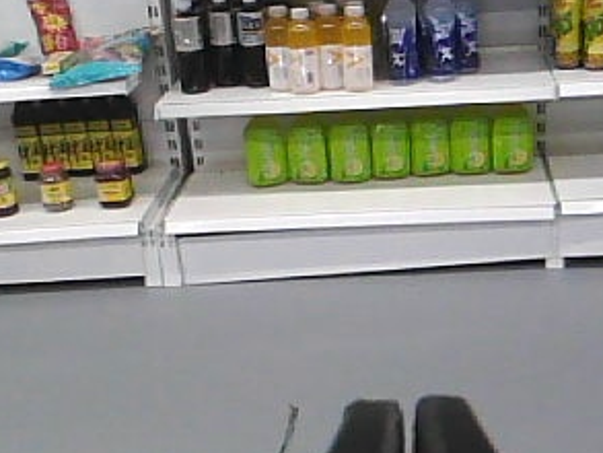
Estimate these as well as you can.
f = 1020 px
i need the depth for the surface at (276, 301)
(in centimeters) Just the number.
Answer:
225.1
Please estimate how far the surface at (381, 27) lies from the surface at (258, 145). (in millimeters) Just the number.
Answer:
404
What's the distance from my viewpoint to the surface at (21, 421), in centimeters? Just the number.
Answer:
191.6
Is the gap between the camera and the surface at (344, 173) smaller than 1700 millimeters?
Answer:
no
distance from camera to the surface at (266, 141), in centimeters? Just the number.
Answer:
240.7
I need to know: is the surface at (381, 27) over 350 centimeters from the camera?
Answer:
no
